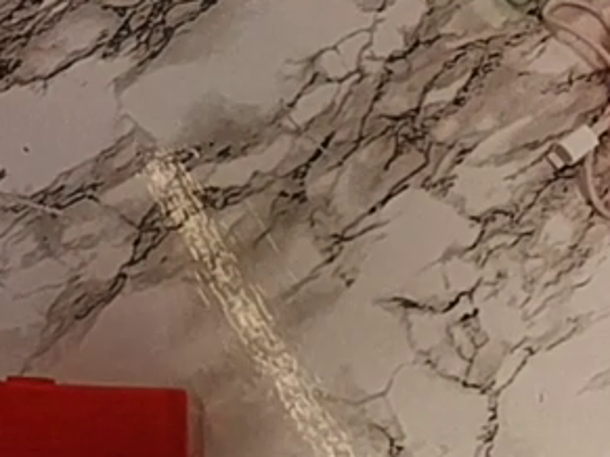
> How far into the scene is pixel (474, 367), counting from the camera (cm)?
I'd say 22.3 cm.
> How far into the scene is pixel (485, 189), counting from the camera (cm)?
I'd say 24.0 cm.
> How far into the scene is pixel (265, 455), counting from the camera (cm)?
I'd say 21.1 cm.
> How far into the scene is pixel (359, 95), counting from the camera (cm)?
I'd say 24.6 cm.
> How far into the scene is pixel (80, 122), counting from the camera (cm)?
I'd say 23.5 cm.
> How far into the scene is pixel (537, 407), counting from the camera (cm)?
I'd say 22.1 cm.
